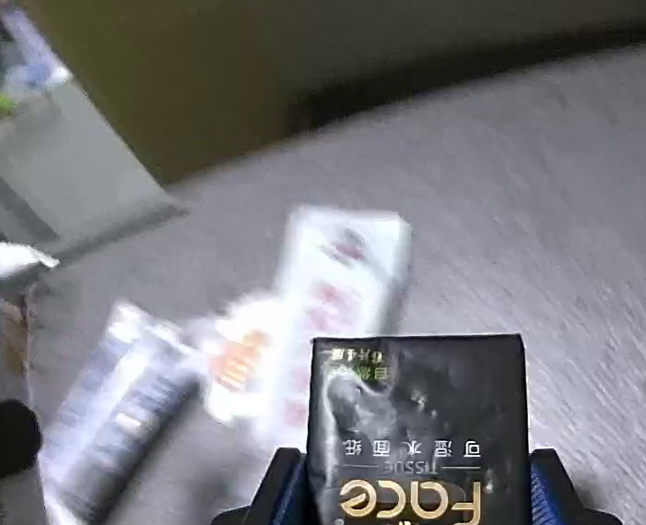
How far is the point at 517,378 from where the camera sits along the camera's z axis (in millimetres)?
107

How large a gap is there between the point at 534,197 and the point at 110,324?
0.226 meters

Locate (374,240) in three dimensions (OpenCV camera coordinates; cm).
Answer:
(2.3, -1.0, 25.3)

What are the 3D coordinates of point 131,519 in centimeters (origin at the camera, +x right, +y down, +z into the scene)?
(-8.9, 11.0, 22.4)

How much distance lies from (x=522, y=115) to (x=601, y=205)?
2.93 inches

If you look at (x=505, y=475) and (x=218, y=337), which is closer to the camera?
(x=505, y=475)

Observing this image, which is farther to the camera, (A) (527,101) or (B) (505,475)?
(A) (527,101)

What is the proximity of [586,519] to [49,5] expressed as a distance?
501 mm

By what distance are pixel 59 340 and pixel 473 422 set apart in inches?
10.79

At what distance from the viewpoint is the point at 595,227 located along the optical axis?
22.0 centimetres

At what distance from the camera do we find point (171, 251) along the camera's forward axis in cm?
31.1

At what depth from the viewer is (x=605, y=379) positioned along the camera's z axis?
0.182m

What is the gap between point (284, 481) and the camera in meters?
0.099

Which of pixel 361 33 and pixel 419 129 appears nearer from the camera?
pixel 419 129

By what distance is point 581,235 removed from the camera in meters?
0.221

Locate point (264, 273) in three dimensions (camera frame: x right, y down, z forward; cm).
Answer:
(-2.8, 0.5, 27.4)

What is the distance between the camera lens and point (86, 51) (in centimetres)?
45.6

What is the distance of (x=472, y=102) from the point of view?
0.295 m

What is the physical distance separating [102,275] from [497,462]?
11.03 inches

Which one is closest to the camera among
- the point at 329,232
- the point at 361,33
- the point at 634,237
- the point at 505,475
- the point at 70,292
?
the point at 505,475

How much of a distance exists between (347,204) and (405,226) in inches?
1.44

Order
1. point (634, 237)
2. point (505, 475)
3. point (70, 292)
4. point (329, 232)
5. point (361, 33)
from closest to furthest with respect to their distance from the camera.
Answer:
point (505, 475)
point (634, 237)
point (329, 232)
point (70, 292)
point (361, 33)

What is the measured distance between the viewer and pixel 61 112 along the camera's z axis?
88.4cm
